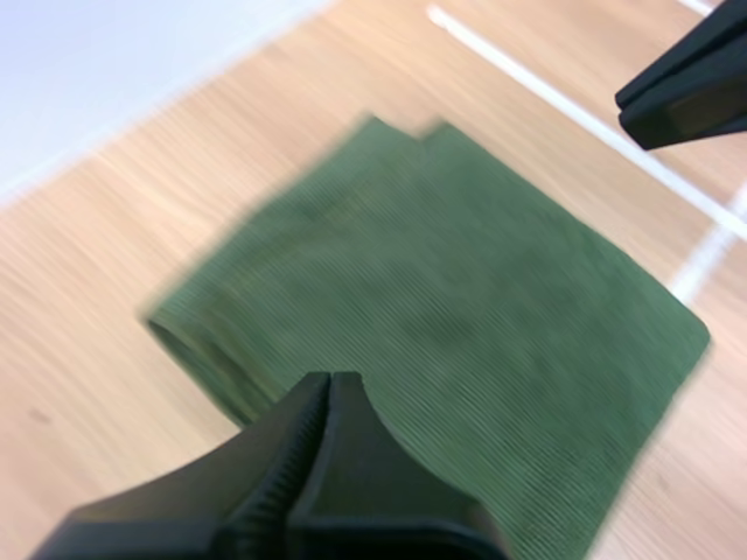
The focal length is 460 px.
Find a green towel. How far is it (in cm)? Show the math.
Location: (519, 352)
Edge pixels: (260, 211), (623, 480)
Size in the image = √((623 − 260)² + (480 − 211)²) = 452 px
True size ≈ 21.5 cm
Distance from the camera = focal length × true size / size in the image = 460 × 21.5 / 452 = 21.9 cm
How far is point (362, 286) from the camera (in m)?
0.224
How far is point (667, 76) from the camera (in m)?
0.135
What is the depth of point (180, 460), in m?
0.202
